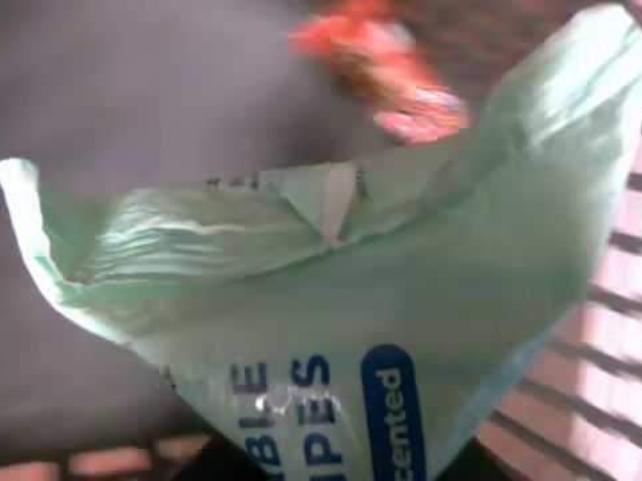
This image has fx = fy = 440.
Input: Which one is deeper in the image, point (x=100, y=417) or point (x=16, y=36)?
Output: Point (x=100, y=417).
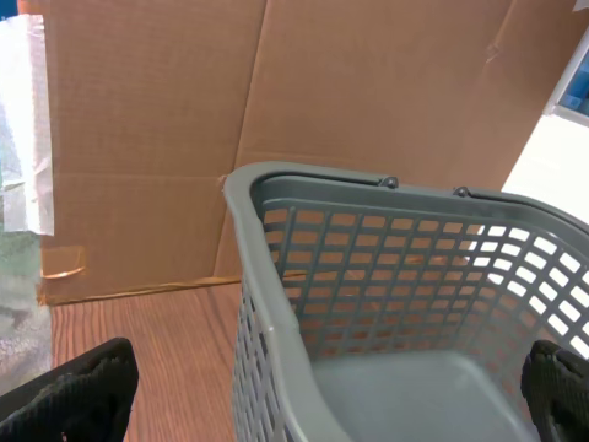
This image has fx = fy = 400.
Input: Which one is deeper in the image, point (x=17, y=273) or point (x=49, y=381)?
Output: Point (x=17, y=273).
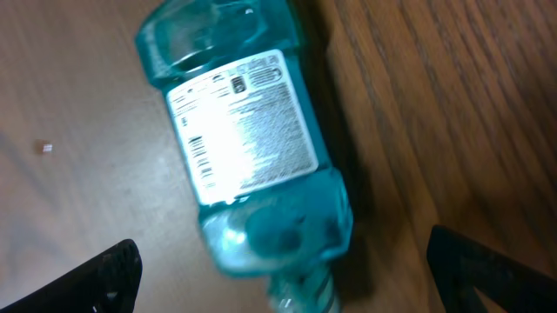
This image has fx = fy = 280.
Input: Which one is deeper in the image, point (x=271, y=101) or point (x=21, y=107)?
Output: Point (x=21, y=107).
